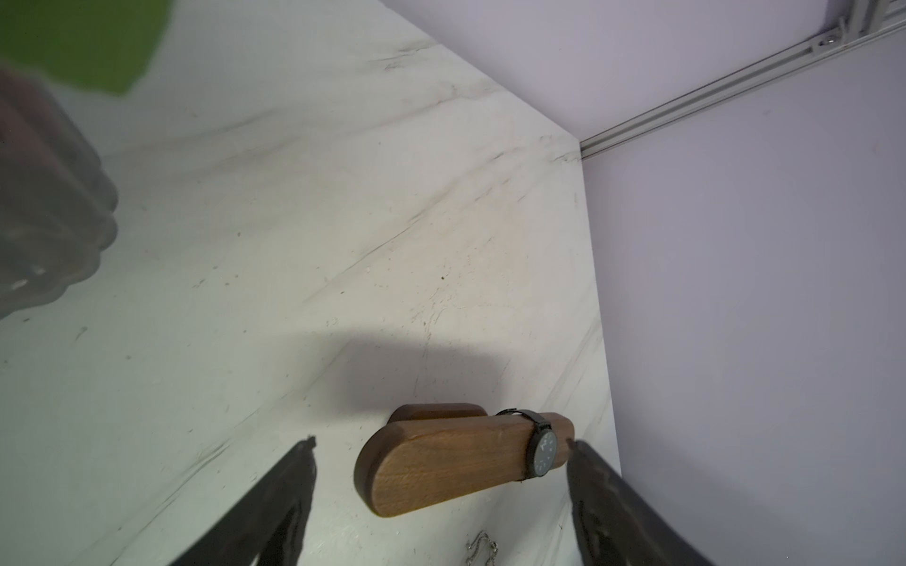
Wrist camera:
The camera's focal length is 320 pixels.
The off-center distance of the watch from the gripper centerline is 8.9 cm to the right.
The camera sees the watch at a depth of 29.0 cm.
